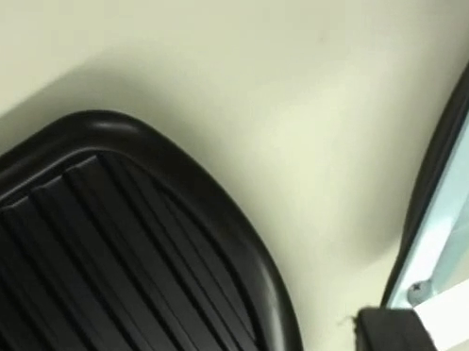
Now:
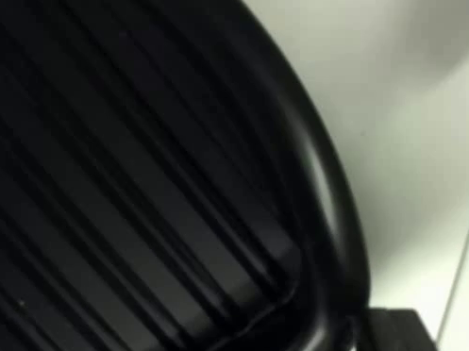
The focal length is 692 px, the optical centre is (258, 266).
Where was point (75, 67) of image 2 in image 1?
[139, 227]
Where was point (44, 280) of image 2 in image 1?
out of view
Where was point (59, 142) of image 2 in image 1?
[122, 269]
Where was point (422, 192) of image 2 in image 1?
[346, 328]
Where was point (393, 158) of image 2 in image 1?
[331, 306]
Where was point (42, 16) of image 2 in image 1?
[124, 195]
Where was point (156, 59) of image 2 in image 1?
[191, 229]
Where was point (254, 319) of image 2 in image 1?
out of view
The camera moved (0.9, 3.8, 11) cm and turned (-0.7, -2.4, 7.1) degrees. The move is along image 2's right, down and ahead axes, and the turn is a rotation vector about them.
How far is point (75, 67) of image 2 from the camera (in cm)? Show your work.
Same point in image 1: (139, 227)
Lens distortion: small
Without the rotation = (139, 227) rotated by (0.7, 2.4, -7.1) degrees = (164, 232)
Shift in y = 232 − 67 = 165 px
Pixels from centre = 232 − 266 = -34 px
Depth = (focal length × move down − pixels from centre × move ahead) ÷ shift = (692 × 3.8 − (-34) × 11) ÷ 165 = (2629.6 − (-374)) ÷ 165 = 3003.6 ÷ 165 = 18.2 cm
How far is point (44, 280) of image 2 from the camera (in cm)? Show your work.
Same point in image 1: out of view, so can't triangulate
Estimated depth ≈ 20.5 cm
